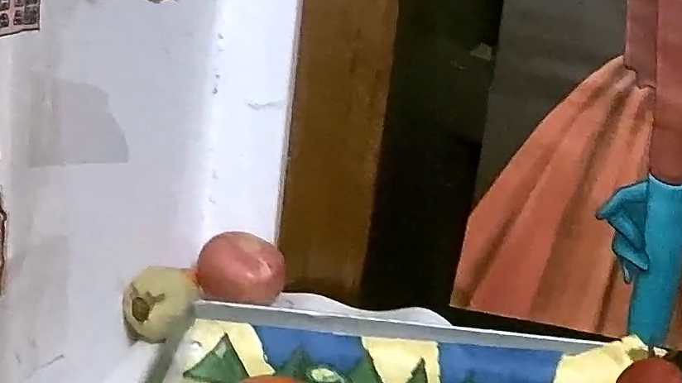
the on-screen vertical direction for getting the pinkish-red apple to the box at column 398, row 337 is down
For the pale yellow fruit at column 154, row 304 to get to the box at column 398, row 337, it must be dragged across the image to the right.
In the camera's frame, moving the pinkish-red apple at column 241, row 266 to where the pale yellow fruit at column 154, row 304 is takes 6cm to the left, 2cm down and 6cm back.
